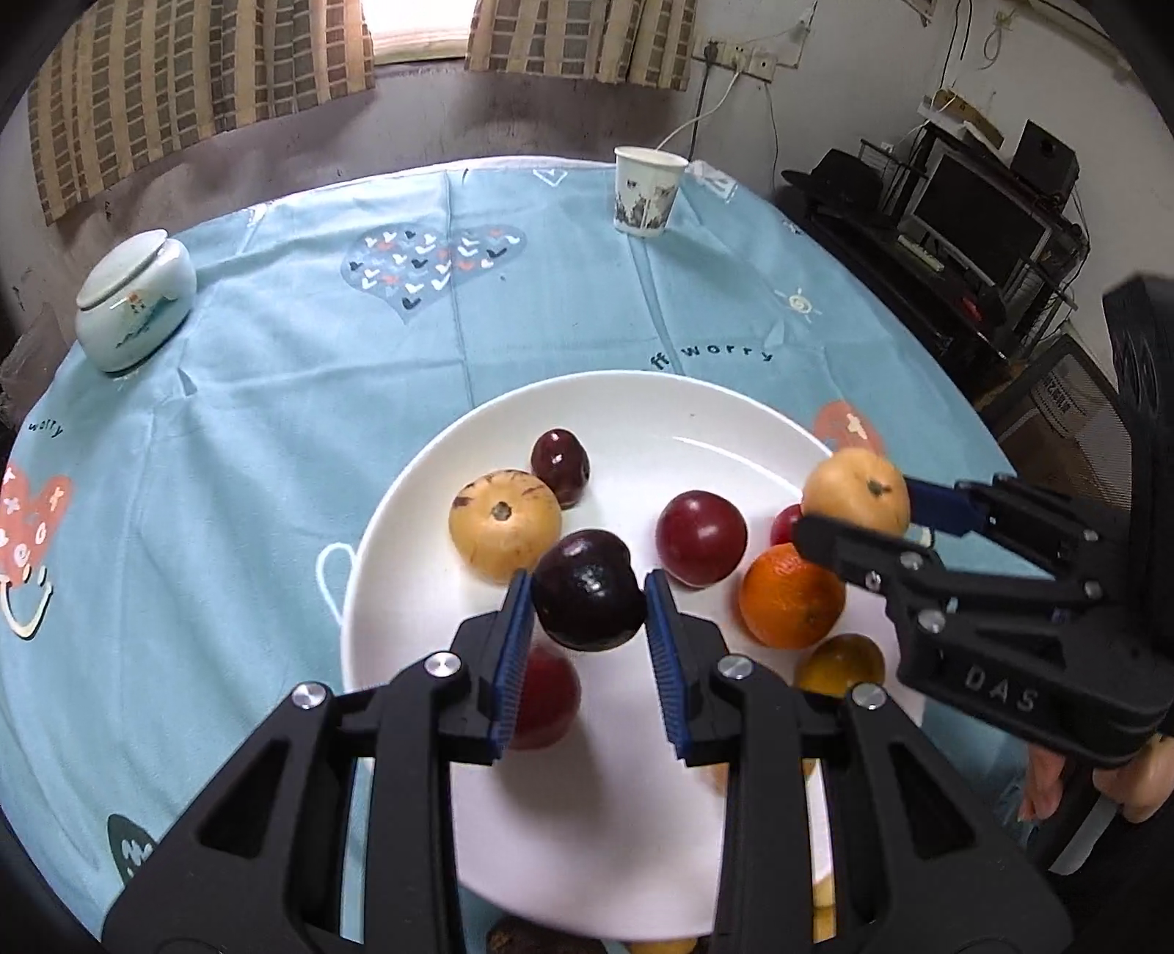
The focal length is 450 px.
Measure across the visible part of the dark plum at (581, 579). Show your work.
Real span ≈ 3.4 cm
Endpoints: (566, 536), (606, 650)
Apparent span = √((606 − 566)² + (650 − 536)²) = 121 px
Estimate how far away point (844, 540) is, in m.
0.12
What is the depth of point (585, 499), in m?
0.22
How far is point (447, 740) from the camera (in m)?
0.06
